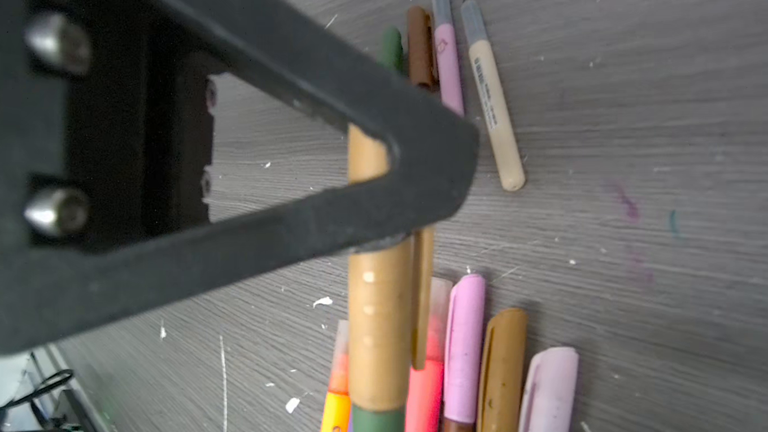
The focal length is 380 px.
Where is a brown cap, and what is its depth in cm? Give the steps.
Location: (504, 341)
Edges: (479, 388), (522, 391)
Apparent size = sqrt((522 - 479)^2 + (391 - 388)^2) = 43 px
Real size ≈ 1.6 cm
Depth = focal length * real size / apparent size = 380 * 1.6 / 43 = 14.1 cm
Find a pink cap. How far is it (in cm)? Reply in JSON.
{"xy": [553, 367], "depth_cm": 13.9}
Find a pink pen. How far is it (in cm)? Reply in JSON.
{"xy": [466, 297], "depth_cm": 16.7}
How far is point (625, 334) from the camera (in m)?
0.138
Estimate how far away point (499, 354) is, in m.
0.152
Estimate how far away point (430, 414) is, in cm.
16.4
